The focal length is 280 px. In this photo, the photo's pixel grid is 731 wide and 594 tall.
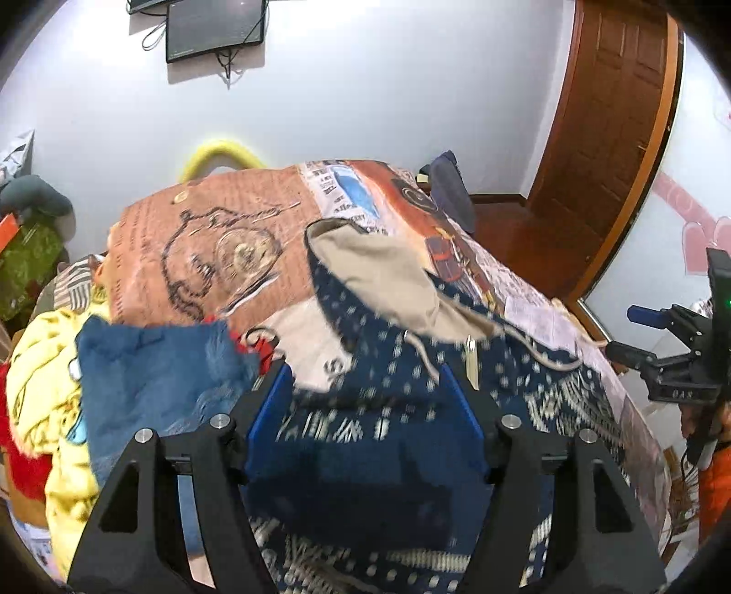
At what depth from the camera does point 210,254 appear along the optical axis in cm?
41.7

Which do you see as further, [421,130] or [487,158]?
[487,158]

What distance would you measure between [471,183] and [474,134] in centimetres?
37.1

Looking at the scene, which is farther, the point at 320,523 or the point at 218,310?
the point at 218,310

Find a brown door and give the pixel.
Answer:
(608, 114)

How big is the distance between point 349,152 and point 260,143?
0.45 metres

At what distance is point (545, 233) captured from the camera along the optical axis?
1.72 metres

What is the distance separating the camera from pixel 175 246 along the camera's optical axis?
0.38 metres

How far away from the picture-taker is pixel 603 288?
3.167 ft

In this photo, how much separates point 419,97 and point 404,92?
9.3cm

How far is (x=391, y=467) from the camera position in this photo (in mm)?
230

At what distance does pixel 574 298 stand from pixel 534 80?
4.884 feet

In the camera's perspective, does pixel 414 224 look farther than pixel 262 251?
Yes

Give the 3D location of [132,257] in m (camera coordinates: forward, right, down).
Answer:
(0.335, -0.381, -0.059)

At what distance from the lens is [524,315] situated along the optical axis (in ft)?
1.36

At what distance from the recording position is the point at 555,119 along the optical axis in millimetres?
1391

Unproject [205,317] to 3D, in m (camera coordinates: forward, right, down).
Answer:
(0.403, -0.264, 0.038)

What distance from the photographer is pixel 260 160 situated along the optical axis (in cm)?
113.9
